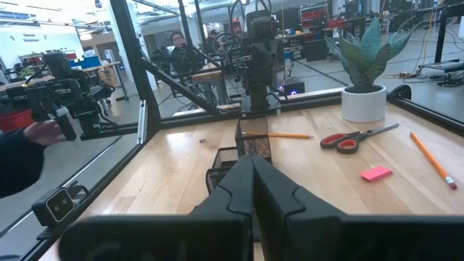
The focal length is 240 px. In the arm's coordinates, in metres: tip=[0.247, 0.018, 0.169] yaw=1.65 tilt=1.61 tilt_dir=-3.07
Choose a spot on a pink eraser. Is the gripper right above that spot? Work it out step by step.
Pink eraser: pixel (375, 173)
Where the gripper would land: below the image
Error right in the image ≈ 0.195 m
Error up in the image ≈ 0.239 m
Image right, in the arm's axes = (cos(yaw), sin(yaw)) = (cos(1.65), sin(1.65)) = (-0.079, 0.997)
Image up, in the arm's axes = (-sin(yaw), cos(yaw)) = (-0.997, -0.079)
Move = error right × image right + error up × image up = 0.195 × (-0.079, 0.997) + 0.239 × (-0.997, -0.079) = (-0.254, 0.176) m
Goal = tip + move = (0.247, 0.018) + (-0.254, 0.176) = (-0.007, 0.194) m
Distance to move = √((-0.254)² + 0.176²) = 0.309 m
Lined up (within 0.02 m)? 0.309 ≥ 0.02, so no
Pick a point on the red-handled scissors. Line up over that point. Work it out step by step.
Red-handled scissors: pixel (345, 141)
Where the gripper would land: below the image
Error right in the image ≈ 0.199 m
Error up in the image ≈ 0.355 m
Image right, in the arm's axes = (cos(yaw), sin(yaw)) = (cos(1.65), sin(1.65)) = (-0.079, 0.997)
Image up, in the arm's axes = (-sin(yaw), cos(yaw)) = (-0.997, -0.079)
Move = error right × image right + error up × image up = 0.199 × (-0.079, 0.997) + 0.355 × (-0.997, -0.079) = (-0.370, 0.170) m
Goal = tip + move = (0.247, 0.018) + (-0.370, 0.170) = (-0.123, 0.188) m
Distance to move = √((-0.370)² + 0.170²) = 0.407 m
Lined up to begin with (within 0.02 m)? 0.407 ≥ 0.02, so no
